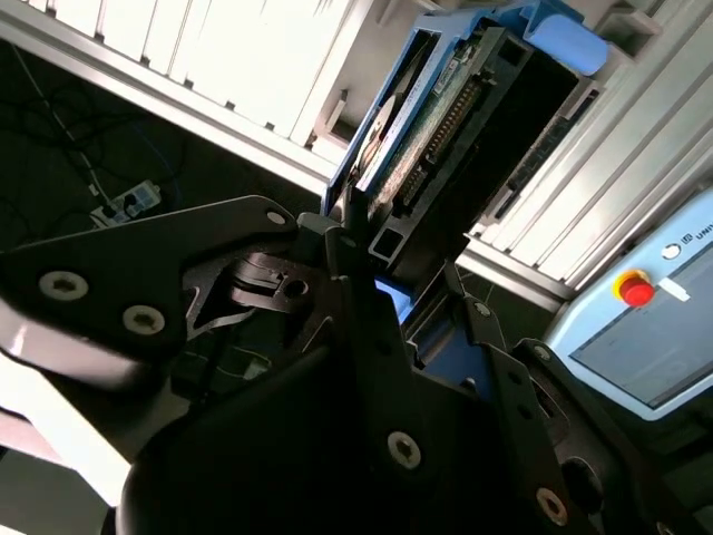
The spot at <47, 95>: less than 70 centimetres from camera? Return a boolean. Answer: false
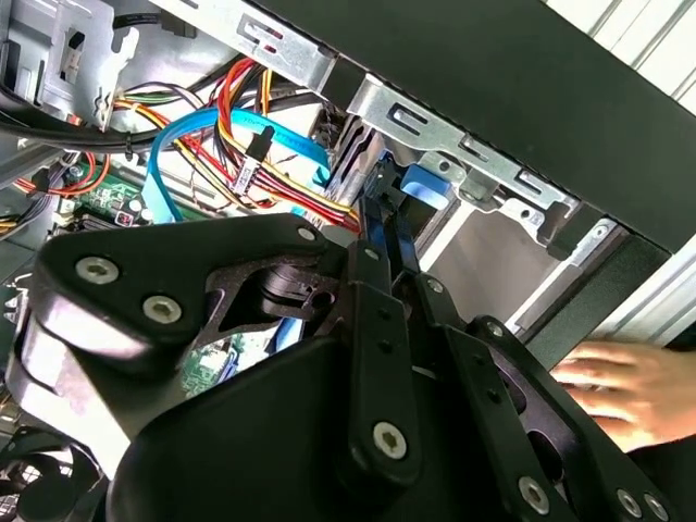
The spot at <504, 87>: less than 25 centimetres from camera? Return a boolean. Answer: true
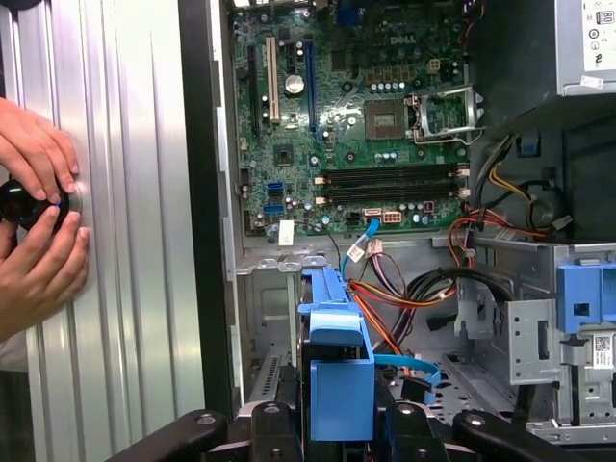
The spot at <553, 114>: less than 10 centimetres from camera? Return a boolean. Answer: false
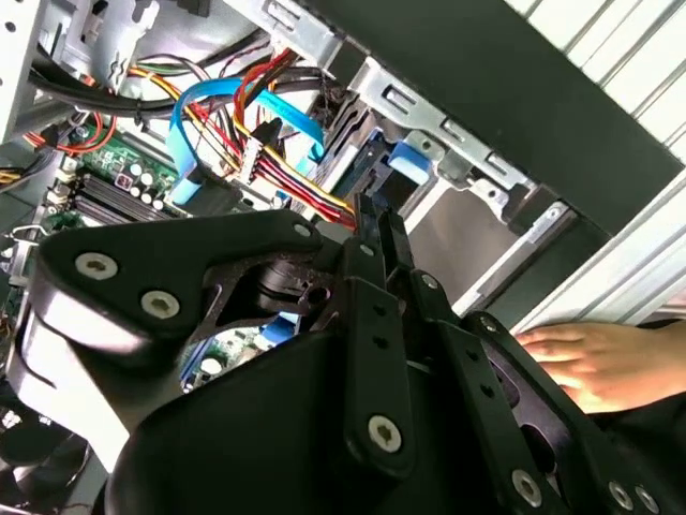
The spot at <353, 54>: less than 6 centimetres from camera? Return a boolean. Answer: false
